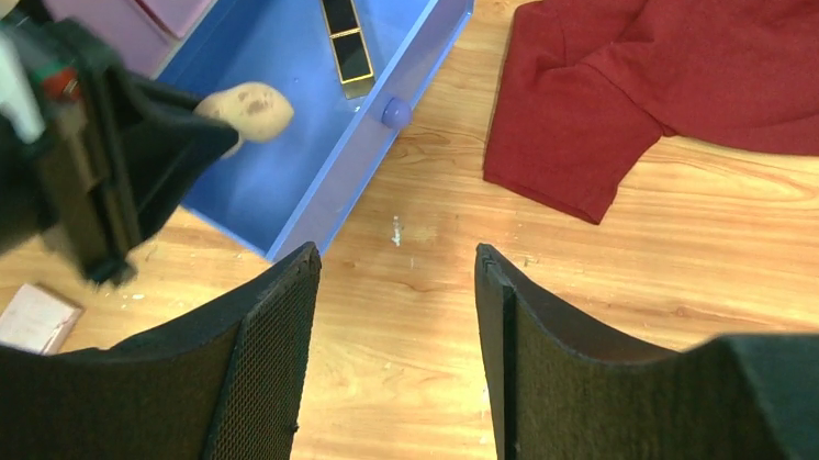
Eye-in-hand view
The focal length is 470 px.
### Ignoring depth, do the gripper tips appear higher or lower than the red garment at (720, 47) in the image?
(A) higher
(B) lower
B

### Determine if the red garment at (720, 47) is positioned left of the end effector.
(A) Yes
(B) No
B

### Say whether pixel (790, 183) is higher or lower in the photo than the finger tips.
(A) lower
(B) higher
B

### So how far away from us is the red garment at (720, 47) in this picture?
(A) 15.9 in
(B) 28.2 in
A

